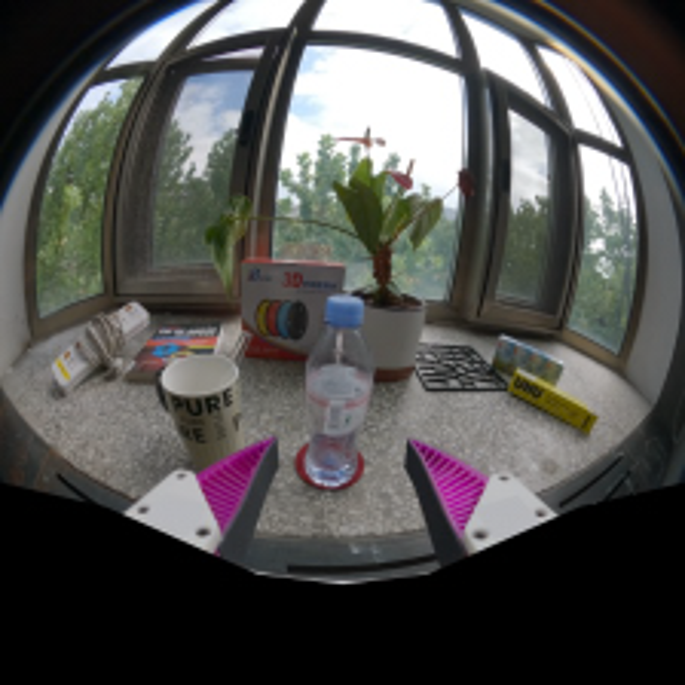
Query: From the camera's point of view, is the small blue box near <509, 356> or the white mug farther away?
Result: small blue box
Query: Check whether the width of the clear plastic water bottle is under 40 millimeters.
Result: no
